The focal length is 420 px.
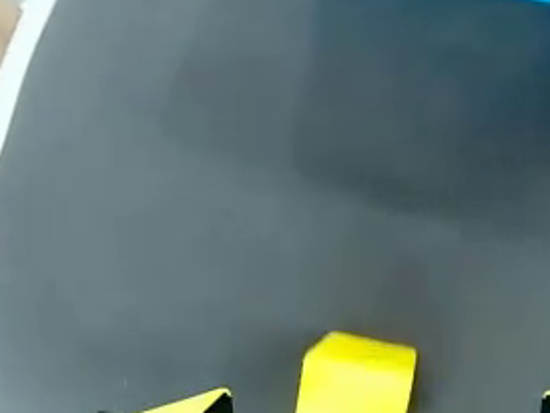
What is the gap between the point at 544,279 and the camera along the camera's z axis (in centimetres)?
11.5

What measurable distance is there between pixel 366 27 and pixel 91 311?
16.5 cm

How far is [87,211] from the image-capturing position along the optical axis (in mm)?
183

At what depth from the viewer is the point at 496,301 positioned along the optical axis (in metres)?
0.12

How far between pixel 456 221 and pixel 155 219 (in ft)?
0.38

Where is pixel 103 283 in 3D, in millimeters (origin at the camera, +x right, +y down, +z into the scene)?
(-77, 31, 175)

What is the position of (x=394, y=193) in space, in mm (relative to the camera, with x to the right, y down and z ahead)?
(39, -5, 136)

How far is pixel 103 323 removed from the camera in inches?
6.80

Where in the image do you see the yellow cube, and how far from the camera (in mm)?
(354, 399), 104 mm

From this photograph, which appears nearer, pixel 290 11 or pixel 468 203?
pixel 468 203

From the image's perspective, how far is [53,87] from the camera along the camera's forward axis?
8.09 inches

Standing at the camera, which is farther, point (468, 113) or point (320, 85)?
point (320, 85)

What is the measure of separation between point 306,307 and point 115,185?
10.0 cm

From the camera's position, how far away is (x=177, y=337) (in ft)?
0.52

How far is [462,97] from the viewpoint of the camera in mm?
132

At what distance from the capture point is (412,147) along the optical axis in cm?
13.6

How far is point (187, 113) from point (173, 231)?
0.156 ft

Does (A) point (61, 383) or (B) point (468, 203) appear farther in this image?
(A) point (61, 383)
